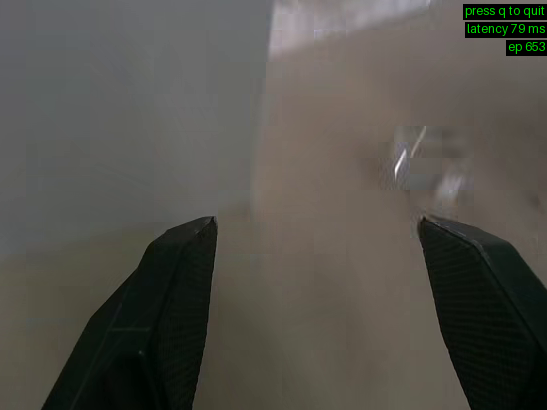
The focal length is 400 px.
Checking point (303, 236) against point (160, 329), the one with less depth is point (160, 329).
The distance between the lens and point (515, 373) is 2.4 in.
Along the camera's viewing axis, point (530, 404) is 2.3 in out.
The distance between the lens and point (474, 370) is 2.8 in.
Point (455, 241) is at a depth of 3.2 in.
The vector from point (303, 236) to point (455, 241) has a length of 4.3 in.
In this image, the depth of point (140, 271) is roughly 2.8 in.
